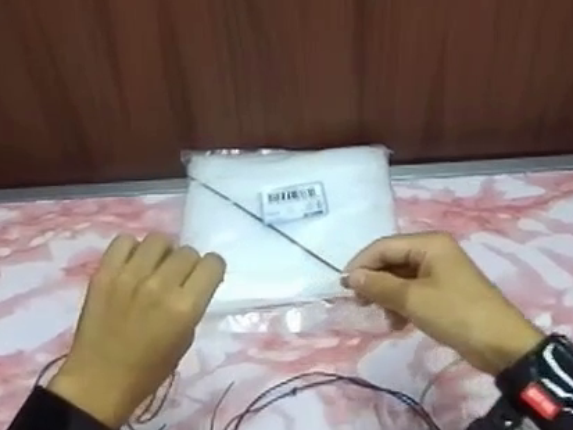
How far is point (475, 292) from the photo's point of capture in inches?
20.27

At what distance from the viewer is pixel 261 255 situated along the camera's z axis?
0.755 meters

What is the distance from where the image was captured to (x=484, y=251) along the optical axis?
780 millimetres

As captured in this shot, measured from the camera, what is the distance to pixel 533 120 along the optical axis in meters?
0.859

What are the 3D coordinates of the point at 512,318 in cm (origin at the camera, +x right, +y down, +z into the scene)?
(14.9, 6.7, 50.4)

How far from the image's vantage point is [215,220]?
0.787 meters

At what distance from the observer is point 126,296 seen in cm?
50.4

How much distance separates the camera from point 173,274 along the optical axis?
0.516 meters

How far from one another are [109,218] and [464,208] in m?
0.402

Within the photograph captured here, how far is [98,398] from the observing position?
49.3cm

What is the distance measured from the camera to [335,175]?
81.1cm

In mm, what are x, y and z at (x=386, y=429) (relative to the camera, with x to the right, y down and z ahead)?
(85, 183, 660)

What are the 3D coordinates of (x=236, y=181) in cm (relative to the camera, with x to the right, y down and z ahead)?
(-5.7, -3.8, 82.0)
